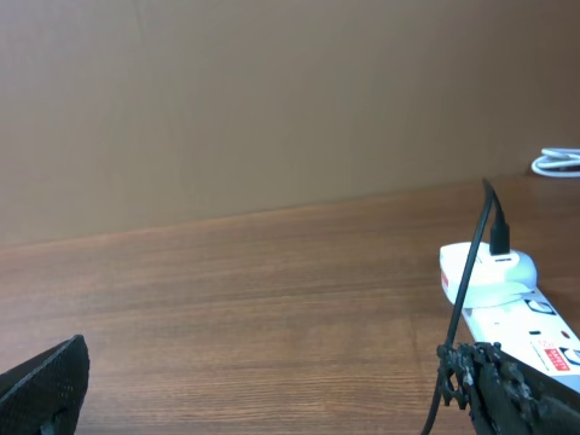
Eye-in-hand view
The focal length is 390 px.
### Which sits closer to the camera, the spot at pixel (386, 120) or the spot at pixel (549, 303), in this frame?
It's the spot at pixel (549, 303).

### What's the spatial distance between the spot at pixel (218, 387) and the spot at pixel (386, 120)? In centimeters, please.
42.6 centimetres

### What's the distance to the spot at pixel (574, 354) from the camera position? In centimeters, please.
I'd say 27.0 centimetres.

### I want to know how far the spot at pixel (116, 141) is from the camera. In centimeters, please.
About 60.5 centimetres.

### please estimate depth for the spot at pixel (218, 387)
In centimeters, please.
Roughly 32.6 centimetres.

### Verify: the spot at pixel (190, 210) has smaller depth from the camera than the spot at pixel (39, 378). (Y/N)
N

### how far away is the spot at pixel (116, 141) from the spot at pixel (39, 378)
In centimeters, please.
Roughly 59.5 centimetres.

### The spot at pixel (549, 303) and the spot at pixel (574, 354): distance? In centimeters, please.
Straight line: 5.7 centimetres.

